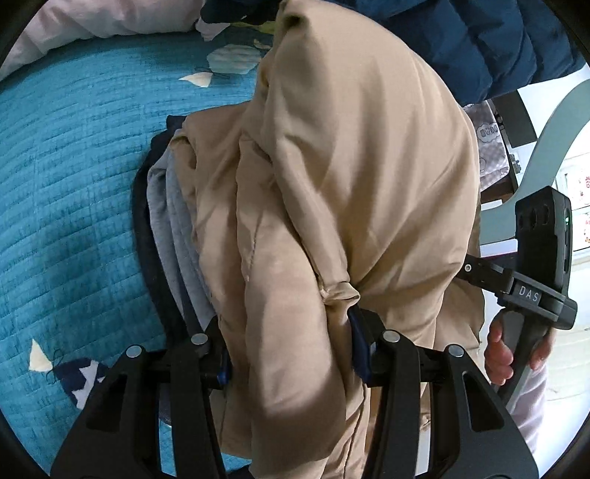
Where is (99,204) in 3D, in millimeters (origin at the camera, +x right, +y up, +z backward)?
(-171, 30, -145)

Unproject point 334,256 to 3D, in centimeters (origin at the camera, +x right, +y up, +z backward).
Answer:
(1.6, -0.7, -9.6)

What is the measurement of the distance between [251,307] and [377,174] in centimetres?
7.4

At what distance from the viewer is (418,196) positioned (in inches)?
3.87

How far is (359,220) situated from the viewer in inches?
3.90

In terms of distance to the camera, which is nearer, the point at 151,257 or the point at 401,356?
the point at 401,356

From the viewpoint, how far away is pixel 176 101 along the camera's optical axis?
0.627ft

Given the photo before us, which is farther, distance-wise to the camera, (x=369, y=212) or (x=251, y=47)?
(x=251, y=47)

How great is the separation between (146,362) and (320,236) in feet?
0.289

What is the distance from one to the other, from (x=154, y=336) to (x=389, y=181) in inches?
8.30

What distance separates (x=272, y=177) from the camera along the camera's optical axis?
9.7 cm

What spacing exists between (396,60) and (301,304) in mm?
125

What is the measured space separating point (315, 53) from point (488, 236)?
73.0 centimetres

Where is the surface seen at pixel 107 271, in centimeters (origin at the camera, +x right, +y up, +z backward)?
(-15.8, -2.7, -14.6)

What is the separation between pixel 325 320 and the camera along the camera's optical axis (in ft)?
0.304

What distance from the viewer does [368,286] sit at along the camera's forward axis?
0.109 metres

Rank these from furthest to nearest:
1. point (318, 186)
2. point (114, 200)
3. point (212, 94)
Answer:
point (212, 94), point (114, 200), point (318, 186)

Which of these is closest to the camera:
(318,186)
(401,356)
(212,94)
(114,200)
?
(401,356)

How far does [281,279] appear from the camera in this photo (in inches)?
3.39

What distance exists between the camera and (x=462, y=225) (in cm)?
10.2

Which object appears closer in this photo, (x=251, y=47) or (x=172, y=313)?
(x=172, y=313)

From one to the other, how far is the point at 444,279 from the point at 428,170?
58 mm

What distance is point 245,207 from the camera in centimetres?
9.6
